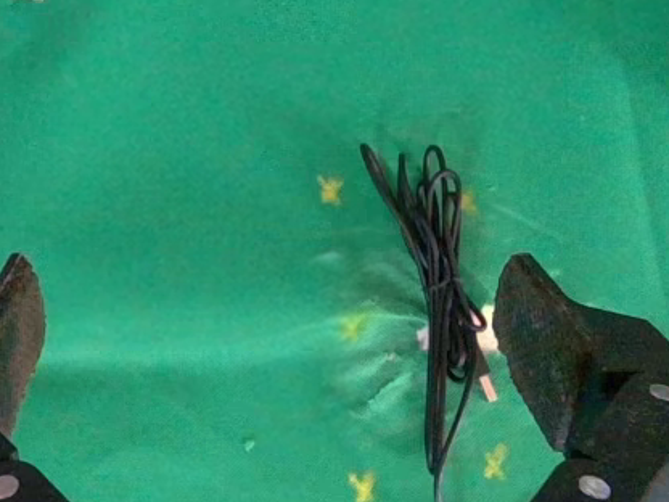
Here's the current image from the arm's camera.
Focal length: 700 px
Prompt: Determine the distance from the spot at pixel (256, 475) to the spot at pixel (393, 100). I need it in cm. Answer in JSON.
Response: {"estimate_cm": 19.8}

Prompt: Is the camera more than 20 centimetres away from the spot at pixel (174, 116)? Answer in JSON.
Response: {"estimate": true}

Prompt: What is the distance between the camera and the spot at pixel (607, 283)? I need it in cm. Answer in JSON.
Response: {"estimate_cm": 37.0}

